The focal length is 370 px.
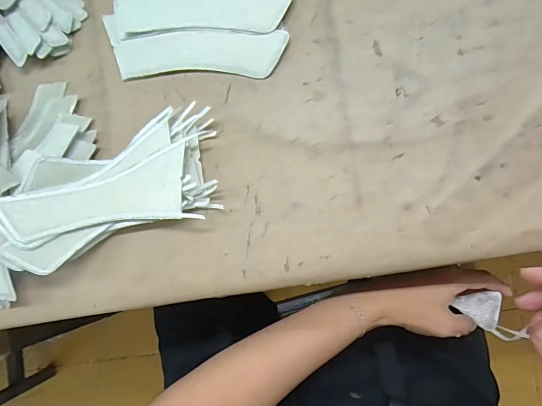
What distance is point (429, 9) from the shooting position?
0.316 m

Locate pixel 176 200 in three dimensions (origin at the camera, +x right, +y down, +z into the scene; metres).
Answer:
(-0.078, -0.002, 0.308)

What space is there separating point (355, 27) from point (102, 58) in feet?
0.781

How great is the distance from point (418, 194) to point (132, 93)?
0.272m

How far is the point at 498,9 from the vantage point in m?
0.309

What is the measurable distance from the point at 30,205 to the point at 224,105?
18.5 centimetres

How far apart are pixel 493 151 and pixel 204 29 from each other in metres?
0.267

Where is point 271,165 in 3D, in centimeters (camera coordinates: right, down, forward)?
(0.0, -3.3, 32.6)

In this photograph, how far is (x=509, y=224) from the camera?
29.4 cm

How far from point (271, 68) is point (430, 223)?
18.8 cm

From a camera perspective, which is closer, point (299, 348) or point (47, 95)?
point (299, 348)

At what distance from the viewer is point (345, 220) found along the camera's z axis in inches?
12.33

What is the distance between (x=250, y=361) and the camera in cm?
29.8

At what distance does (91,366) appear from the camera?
3.740ft

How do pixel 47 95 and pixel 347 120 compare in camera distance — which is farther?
pixel 47 95

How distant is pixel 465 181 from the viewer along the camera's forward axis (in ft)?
0.990

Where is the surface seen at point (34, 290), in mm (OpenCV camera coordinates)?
(-218, 80, 339)

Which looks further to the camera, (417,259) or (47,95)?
(47,95)

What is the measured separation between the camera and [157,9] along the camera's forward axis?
34.1 centimetres

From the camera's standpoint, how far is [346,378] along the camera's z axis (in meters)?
0.359

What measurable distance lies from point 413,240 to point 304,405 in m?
0.177
